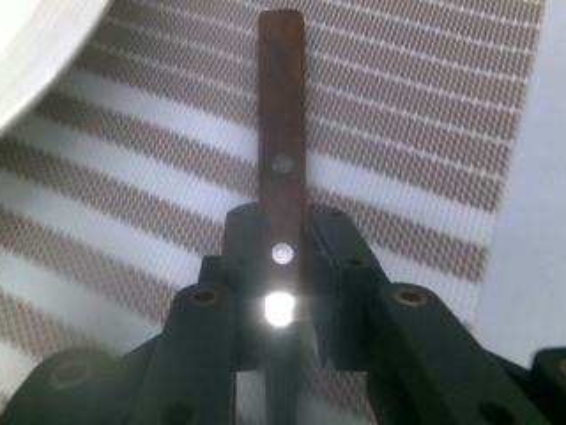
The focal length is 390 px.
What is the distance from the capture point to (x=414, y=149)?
0.126 metres

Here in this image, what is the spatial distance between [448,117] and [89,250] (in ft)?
0.399

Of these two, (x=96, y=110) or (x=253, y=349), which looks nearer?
(x=253, y=349)

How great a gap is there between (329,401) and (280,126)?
0.231 ft

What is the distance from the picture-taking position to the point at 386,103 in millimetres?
132

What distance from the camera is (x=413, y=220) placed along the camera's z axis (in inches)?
4.63

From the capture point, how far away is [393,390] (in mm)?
65

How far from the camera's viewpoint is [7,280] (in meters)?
0.108

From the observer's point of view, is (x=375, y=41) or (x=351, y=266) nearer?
(x=351, y=266)

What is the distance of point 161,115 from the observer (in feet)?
0.420

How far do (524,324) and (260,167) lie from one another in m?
0.082

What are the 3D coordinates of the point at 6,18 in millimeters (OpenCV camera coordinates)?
(-100, -70, 129)

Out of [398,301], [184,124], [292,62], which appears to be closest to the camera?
[398,301]

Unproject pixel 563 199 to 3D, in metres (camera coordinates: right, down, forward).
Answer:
(0.083, -0.004, 0.121)

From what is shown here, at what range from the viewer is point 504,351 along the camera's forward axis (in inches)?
4.17

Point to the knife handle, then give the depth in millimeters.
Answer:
[282,124], 97 millimeters

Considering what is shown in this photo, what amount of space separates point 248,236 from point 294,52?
56 millimetres

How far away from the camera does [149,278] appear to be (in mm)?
109
